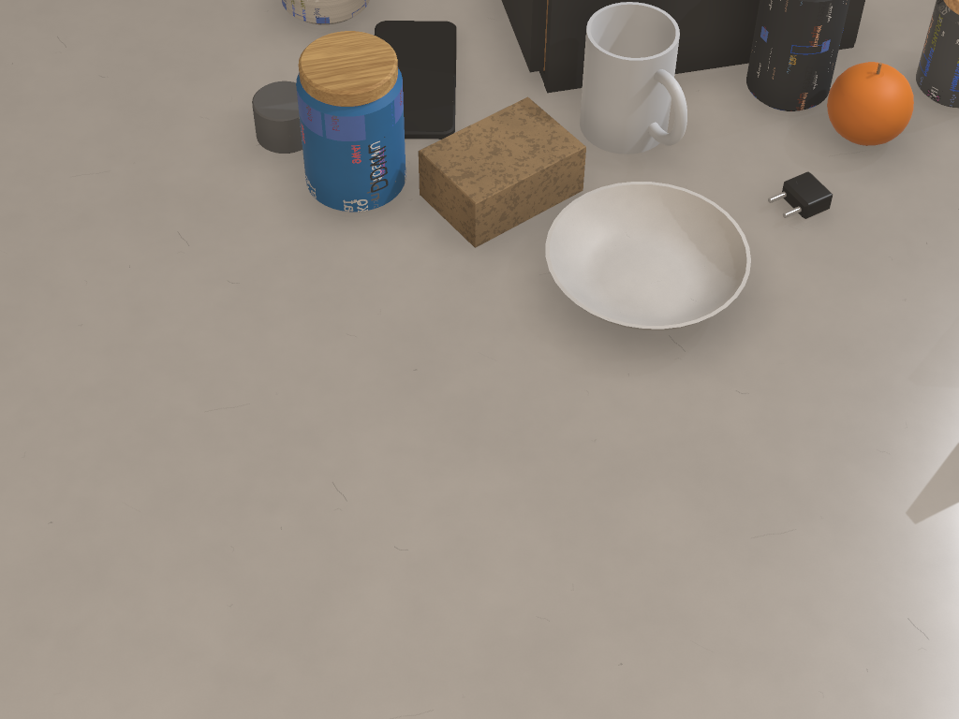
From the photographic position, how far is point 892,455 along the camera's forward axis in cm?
109.3

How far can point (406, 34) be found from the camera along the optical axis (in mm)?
1372

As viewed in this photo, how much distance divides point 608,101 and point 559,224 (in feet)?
0.402

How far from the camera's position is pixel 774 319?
3.849 feet

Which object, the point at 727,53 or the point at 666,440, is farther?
the point at 727,53

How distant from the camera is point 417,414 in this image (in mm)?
1113

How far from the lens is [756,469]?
108.5 centimetres

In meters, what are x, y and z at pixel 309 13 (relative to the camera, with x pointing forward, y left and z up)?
(1.378, 0.146, 0.298)

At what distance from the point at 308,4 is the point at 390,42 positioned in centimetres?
7.8

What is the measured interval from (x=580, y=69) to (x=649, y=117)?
0.094 meters

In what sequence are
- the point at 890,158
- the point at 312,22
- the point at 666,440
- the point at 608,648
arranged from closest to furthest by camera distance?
1. the point at 608,648
2. the point at 666,440
3. the point at 890,158
4. the point at 312,22

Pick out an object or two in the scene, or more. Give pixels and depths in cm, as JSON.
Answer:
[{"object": "phone", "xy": [425, 74], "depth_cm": 133.7}, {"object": "mug", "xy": [631, 85], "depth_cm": 123.4}]

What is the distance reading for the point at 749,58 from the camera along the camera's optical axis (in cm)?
135.9

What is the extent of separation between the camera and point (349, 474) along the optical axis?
1079 millimetres

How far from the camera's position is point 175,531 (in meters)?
1.048

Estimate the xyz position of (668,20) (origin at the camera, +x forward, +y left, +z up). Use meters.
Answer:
(1.251, -0.147, 0.265)

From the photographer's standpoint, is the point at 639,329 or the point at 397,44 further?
the point at 397,44

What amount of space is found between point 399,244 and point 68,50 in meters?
0.370
